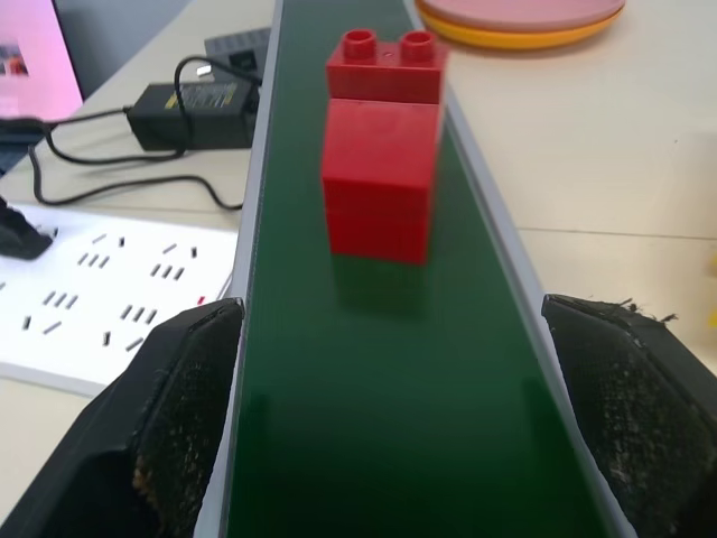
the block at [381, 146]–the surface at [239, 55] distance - 30.6 cm
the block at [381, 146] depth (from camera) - 13.2 cm
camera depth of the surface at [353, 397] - 11.4 cm
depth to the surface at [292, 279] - 14.5 cm
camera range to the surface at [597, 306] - 8.3 cm
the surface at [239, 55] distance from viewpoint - 37.7 cm
